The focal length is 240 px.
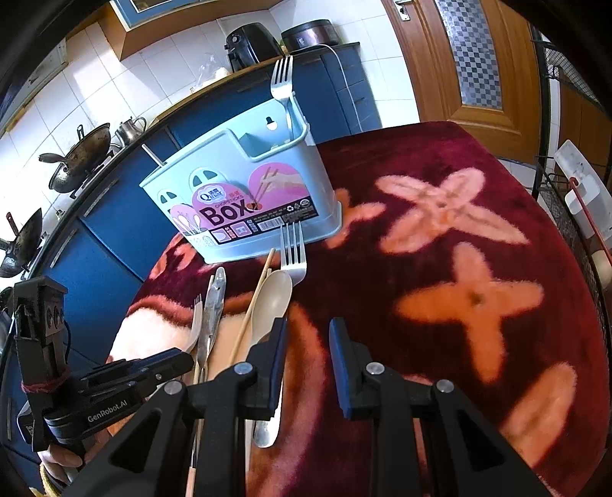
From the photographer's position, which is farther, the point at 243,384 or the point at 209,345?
the point at 209,345

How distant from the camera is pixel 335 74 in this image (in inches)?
36.56

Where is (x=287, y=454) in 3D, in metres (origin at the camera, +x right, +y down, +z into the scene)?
(-0.012, 0.120, 0.113)

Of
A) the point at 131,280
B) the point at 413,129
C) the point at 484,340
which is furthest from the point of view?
the point at 131,280

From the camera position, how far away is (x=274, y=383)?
74 mm

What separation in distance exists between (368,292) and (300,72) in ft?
3.56

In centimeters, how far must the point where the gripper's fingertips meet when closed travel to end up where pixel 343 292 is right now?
5.9

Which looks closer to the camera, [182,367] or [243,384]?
[243,384]

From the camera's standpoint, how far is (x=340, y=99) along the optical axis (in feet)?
3.34

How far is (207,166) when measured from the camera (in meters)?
0.18

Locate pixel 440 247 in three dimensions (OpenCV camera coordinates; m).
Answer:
(0.110, -0.015, 0.170)

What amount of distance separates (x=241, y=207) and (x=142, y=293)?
249 millimetres

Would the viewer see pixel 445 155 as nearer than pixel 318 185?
No

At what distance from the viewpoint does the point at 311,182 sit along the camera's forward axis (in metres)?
0.20

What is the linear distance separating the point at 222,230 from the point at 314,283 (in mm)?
120

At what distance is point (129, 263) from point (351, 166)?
0.69 m

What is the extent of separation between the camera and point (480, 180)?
202mm

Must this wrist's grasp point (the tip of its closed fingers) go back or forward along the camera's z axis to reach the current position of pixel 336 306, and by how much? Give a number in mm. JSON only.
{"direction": "forward", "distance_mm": 44}

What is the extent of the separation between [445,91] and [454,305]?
55.47 inches

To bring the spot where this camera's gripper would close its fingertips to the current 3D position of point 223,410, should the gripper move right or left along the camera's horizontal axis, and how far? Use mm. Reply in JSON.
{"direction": "left", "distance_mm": 25}

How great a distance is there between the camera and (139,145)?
0.49 meters

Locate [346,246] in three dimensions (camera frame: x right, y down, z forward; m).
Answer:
(0.037, -0.017, 0.215)

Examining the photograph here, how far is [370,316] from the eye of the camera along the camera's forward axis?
0.16m

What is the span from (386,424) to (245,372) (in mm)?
50

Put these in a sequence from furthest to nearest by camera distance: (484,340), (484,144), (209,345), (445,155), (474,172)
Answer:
(484,144) → (445,155) → (474,172) → (209,345) → (484,340)

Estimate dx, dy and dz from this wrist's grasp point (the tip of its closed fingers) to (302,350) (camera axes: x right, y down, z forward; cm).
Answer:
(-0.4, 2.4, 3.1)

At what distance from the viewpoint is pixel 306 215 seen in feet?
0.73
